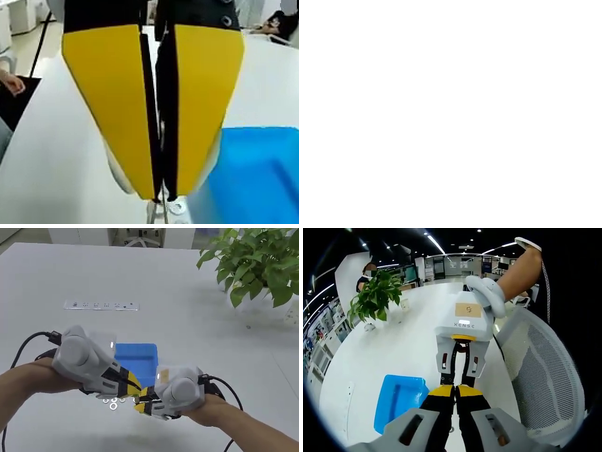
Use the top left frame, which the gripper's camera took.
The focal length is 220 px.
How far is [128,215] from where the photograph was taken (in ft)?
0.599

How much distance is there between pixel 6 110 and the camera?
0.673m

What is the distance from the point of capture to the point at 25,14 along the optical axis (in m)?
3.356

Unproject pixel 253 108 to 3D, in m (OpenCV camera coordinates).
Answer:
(0.177, -0.010, 0.353)

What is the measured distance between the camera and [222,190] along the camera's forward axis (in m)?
0.182

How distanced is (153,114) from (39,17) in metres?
4.964

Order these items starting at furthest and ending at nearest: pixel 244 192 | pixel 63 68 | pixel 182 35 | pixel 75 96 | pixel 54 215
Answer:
pixel 63 68 > pixel 75 96 > pixel 244 192 > pixel 54 215 > pixel 182 35

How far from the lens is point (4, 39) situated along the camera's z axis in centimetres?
285.4

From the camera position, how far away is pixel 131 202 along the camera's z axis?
195 mm

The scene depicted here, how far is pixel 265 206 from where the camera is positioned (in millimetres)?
191

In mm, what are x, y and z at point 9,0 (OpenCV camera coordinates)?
(-2546, -2149, 3166)

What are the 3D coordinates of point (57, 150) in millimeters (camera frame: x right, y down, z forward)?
(-108, 42, 243)

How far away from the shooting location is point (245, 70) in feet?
1.628

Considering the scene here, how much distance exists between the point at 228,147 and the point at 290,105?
0.864 ft

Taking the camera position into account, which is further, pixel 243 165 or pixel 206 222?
pixel 243 165

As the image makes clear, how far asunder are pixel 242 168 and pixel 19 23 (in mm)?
4412

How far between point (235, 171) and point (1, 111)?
29.76 inches

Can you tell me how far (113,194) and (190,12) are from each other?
0.183 metres

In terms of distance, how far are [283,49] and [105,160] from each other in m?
0.872

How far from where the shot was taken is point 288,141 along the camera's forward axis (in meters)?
0.224

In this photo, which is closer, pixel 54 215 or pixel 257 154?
pixel 54 215

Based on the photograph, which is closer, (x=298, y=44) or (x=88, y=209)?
(x=88, y=209)

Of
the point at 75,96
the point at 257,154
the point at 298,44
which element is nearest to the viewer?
the point at 257,154
